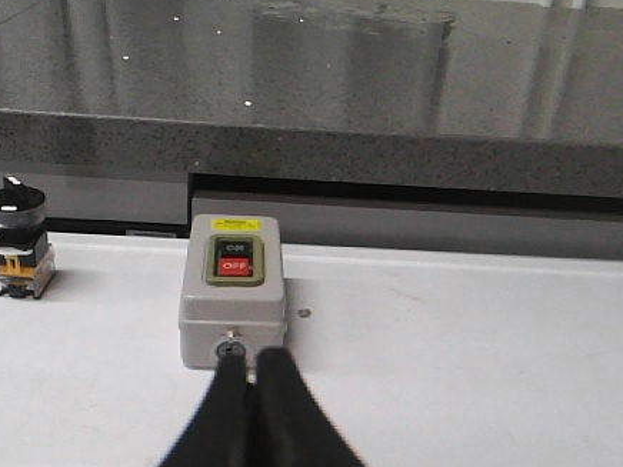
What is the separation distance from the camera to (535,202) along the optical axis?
540 millimetres

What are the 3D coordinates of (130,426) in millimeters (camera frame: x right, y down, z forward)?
(-92, 98, 354)

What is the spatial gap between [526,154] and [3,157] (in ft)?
1.198

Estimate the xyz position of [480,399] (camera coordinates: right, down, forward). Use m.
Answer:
(0.092, 0.091, 0.400)

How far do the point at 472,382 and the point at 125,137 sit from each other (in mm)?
275

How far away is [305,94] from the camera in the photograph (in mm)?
558

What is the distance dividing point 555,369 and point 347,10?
60.2 centimetres

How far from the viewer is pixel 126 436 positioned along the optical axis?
1.139 feet

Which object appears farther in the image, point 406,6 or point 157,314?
point 406,6

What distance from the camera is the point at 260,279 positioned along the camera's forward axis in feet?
1.281

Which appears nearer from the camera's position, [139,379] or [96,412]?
[96,412]

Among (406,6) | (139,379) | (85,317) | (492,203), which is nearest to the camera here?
(139,379)

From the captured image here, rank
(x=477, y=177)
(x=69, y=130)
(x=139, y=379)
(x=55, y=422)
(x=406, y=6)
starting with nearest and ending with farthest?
(x=55, y=422) < (x=139, y=379) < (x=69, y=130) < (x=477, y=177) < (x=406, y=6)

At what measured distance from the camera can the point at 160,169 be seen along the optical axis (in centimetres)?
49.2

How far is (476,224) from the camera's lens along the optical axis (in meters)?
0.543

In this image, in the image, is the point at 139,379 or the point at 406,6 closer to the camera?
the point at 139,379

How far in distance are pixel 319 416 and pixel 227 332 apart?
0.975 feet

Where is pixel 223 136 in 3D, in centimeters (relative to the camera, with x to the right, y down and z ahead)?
(-6.1, -6.7, 48.3)

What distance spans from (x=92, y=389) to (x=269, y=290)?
0.109 metres

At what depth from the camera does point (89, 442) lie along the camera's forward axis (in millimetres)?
342

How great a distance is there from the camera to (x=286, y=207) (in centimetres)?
52.8

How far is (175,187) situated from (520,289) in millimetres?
256

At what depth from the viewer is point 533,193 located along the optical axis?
0.519m
